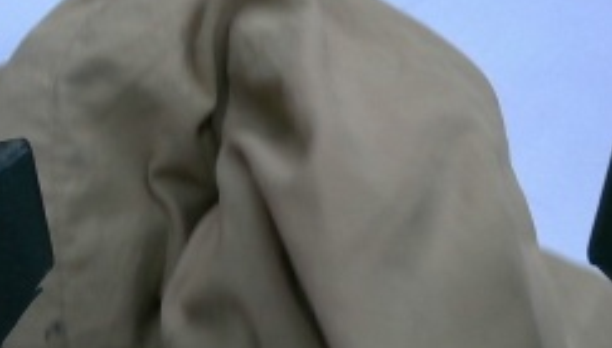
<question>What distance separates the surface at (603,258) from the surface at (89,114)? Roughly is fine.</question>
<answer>About 12 centimeters</answer>
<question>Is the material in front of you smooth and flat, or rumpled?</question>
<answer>Rumpled, with deep folds</answer>
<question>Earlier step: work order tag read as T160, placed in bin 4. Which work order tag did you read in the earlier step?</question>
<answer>T160</answer>
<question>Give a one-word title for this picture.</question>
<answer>Fabric</answer>
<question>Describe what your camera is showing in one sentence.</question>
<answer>A crumpled piece of tan fabric fills most of the view in front of a pale bluish-white background, with dark gripper fingers at the left and right edges.</answer>
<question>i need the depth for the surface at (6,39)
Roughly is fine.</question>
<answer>About 26 centimeters</answer>
